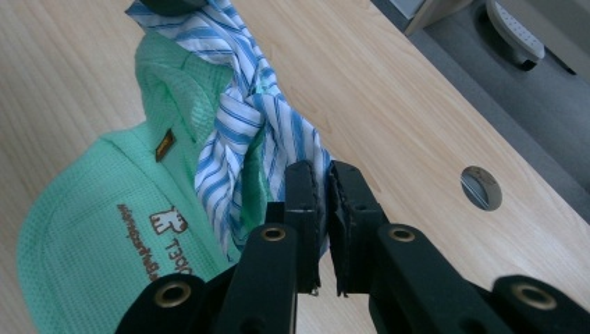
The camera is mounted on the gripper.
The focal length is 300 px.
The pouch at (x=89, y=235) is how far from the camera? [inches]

Around 7.9 in.

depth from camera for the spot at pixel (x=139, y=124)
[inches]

I'd estimate 9.5 in.

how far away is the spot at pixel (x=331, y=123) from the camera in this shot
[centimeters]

Somewhere near 29.4 cm.

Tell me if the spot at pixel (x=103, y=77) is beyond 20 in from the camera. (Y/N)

N

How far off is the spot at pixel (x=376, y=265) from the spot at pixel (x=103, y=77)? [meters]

Roughly 0.275 m in a straight line.

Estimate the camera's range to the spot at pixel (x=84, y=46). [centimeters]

Roughly 26.2 cm from the viewpoint.

